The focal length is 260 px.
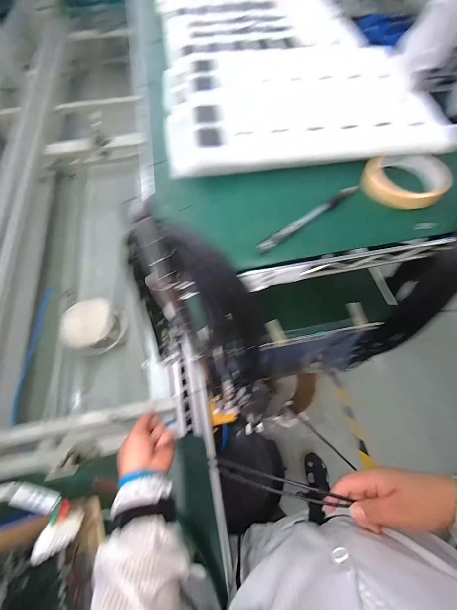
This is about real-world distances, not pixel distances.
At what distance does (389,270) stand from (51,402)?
142.7 cm

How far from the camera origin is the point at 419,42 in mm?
683

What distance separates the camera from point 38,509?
27.8cm

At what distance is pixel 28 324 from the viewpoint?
1.433 m

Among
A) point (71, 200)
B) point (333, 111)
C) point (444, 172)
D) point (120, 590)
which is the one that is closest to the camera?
point (120, 590)

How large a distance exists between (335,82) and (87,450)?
1012 mm

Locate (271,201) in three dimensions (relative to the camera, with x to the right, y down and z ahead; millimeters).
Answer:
(66, -158, 401)

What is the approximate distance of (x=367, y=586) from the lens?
25.3 cm

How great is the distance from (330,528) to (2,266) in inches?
50.12

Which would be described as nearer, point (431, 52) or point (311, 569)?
point (311, 569)

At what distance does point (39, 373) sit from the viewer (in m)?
1.223

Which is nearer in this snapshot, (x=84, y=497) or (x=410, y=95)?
(x=410, y=95)

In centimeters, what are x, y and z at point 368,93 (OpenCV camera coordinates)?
(20.4, -30.7, 38.2)

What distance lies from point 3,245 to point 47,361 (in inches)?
21.97

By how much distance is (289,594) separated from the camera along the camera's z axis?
0.280 meters

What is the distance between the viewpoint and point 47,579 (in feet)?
1.479

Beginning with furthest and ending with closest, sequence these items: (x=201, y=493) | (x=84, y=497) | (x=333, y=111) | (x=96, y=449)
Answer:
1. (x=96, y=449)
2. (x=201, y=493)
3. (x=84, y=497)
4. (x=333, y=111)

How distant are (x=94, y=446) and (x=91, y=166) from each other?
197.5 cm

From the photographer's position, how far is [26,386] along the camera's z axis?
3.834 feet

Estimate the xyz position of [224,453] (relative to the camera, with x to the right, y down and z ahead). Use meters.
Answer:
(-0.012, 0.418, 0.743)

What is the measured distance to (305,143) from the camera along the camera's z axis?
0.361 m

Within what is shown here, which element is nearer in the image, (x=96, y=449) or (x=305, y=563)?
(x=305, y=563)

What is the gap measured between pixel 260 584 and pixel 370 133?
1.925ft
